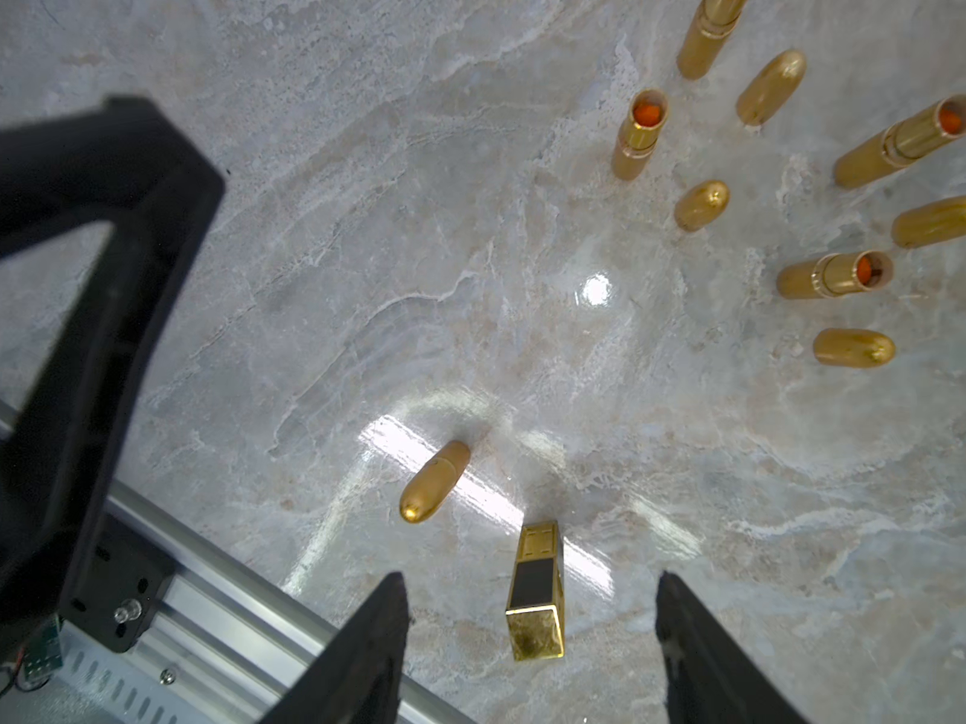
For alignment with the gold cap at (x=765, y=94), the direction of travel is right.
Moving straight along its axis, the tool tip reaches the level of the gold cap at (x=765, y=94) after seventeen centimetres.
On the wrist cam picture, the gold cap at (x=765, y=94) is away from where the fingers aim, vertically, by eleven centimetres up.
